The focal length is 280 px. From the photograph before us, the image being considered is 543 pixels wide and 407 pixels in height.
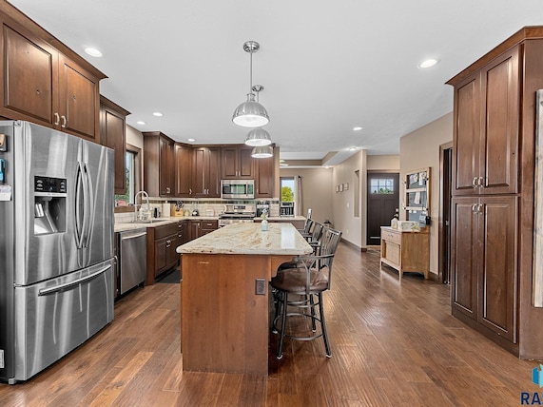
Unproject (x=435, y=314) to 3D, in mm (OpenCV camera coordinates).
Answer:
(1785, 1213, 3203)

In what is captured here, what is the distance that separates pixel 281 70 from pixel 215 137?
3007 mm

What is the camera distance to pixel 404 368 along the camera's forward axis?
2.13 meters

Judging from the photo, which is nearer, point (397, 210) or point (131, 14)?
point (131, 14)

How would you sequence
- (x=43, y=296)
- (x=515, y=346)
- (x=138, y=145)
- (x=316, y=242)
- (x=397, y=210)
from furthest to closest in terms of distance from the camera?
(x=397, y=210), (x=138, y=145), (x=316, y=242), (x=515, y=346), (x=43, y=296)

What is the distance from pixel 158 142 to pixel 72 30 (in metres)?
3.15

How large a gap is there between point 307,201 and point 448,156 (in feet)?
19.4

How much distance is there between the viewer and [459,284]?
3020 mm

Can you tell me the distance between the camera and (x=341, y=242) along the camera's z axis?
869 cm

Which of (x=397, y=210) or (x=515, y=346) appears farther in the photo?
(x=397, y=210)

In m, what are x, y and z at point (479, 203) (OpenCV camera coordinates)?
(1.92, 0.00, 2.73)

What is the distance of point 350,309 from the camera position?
328cm

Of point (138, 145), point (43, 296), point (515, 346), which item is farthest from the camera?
point (138, 145)

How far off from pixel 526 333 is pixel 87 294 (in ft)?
11.6

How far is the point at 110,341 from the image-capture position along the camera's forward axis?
2.41 metres

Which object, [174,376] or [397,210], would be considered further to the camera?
[397,210]

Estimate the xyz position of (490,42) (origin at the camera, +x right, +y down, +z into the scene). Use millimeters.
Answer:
(1780, -1317, 2408)

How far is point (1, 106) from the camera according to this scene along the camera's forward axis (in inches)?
70.1

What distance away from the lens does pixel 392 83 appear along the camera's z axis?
312cm

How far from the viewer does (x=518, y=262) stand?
235cm

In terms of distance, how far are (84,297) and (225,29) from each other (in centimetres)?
241

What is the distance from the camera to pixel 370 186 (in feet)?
26.1

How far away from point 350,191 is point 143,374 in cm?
690
